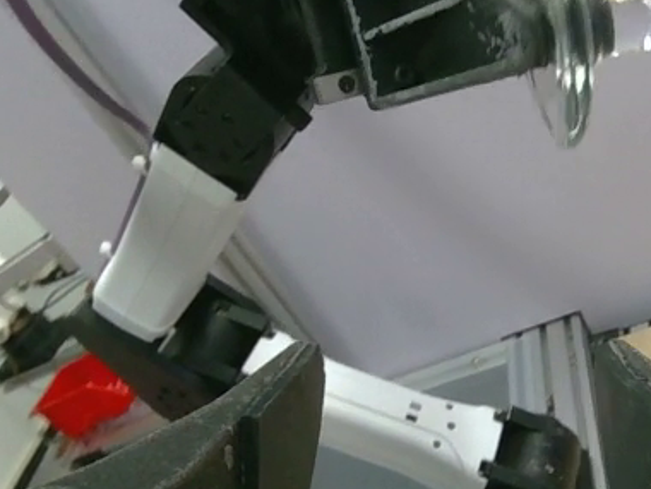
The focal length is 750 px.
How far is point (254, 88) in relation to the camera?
14.00 inches

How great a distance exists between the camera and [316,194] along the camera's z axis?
786 millimetres

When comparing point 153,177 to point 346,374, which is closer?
point 153,177

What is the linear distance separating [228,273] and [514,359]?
1.079ft

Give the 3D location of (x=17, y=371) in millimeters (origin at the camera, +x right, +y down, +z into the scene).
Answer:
(-605, 258, 1618)

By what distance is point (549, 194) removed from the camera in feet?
2.393

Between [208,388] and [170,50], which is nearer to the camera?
[208,388]

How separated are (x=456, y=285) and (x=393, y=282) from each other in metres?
0.071

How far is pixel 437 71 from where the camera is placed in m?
0.232

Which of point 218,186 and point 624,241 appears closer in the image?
point 218,186

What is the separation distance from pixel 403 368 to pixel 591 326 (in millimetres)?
239

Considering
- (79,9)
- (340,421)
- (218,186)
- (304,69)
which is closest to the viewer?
(304,69)

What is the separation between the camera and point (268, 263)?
2.789 ft

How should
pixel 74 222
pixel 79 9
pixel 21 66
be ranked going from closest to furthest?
pixel 79 9 → pixel 21 66 → pixel 74 222

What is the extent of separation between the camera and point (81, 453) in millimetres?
1303

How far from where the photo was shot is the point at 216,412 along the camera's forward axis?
0.356 feet

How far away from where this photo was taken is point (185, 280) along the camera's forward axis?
0.483 meters

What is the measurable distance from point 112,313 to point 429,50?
1.143 ft

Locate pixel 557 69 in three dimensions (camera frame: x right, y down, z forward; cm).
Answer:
(5.8, -4.4, 18.1)

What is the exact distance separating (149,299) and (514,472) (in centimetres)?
27.2

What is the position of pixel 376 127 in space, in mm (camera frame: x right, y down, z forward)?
(51, -112, 728)

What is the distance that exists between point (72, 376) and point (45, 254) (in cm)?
25.5

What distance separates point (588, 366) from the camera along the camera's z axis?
0.748 meters
